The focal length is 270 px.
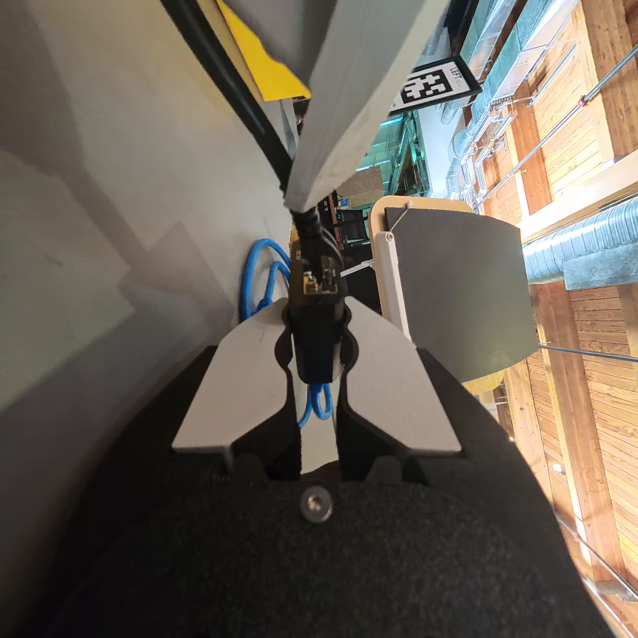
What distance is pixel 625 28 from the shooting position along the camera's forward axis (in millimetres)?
2343

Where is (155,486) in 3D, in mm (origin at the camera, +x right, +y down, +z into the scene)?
(-34, 35, 55)

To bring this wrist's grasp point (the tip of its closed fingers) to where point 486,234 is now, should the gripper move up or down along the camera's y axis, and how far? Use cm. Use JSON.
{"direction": "up", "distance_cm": 15.4}

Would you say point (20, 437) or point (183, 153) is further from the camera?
point (183, 153)

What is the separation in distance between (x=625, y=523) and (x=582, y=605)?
5.514 metres

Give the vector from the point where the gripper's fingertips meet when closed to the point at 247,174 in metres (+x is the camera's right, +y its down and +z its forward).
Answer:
(-0.060, -0.111, 0.081)

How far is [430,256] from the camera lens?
431 millimetres

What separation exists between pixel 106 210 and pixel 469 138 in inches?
213.04

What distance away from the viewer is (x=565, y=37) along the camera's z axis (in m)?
2.924

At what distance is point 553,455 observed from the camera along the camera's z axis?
173.20 inches

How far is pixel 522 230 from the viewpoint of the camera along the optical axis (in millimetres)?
3373

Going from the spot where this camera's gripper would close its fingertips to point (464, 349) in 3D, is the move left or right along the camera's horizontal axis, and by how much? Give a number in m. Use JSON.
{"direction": "right", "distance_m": 0.241}

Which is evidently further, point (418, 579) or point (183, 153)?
point (183, 153)

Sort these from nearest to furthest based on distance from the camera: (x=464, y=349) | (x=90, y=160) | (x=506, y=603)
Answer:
(x=506, y=603) < (x=90, y=160) < (x=464, y=349)

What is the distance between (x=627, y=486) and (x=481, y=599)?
5160 mm

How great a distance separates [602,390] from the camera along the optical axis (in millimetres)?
3274

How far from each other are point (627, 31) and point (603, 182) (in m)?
1.423

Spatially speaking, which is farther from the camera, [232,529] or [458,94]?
[458,94]

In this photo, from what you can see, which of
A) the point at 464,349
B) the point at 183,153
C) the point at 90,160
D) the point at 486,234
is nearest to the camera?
the point at 90,160

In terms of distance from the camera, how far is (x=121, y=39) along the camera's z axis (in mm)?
105

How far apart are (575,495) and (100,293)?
212.00 inches

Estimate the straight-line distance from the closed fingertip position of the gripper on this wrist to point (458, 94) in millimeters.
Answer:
1055

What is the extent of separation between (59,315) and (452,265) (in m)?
0.493

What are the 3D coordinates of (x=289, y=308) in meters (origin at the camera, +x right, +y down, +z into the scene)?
(-0.011, -0.004, 0.103)

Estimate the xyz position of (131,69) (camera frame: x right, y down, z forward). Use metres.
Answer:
(-0.076, -0.101, 0.108)

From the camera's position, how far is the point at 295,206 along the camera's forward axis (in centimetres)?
7.8

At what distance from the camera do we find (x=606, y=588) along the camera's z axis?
3.383 metres
